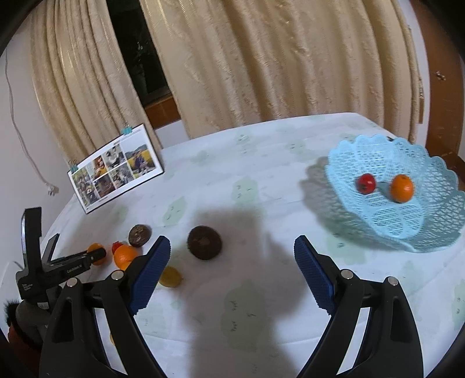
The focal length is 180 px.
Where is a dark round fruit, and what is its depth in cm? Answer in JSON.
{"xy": [204, 240], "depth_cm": 19.9}
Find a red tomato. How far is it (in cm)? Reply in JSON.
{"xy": [365, 183], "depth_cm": 18.7}
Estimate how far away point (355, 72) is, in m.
0.467
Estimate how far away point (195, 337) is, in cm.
12.9
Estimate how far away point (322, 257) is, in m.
0.081
